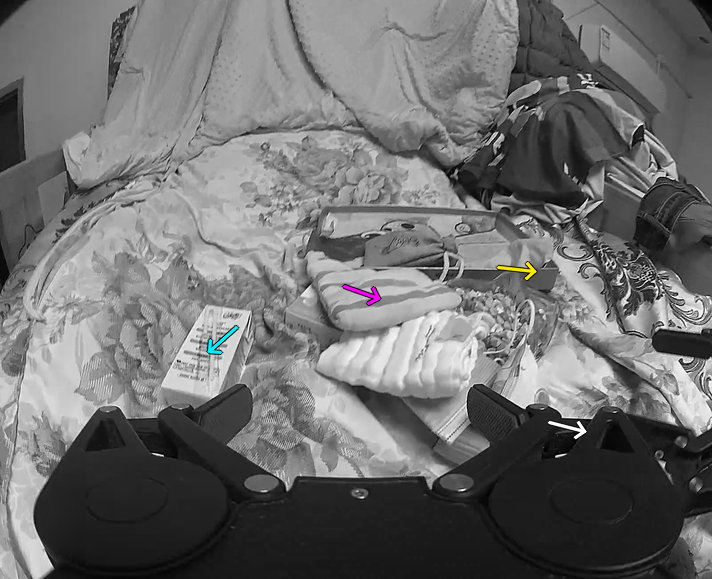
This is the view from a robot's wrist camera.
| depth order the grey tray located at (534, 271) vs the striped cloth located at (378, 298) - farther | grey tray |
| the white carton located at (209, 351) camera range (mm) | 265 |
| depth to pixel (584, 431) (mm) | 71 |
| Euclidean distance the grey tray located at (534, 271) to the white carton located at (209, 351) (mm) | 404 |
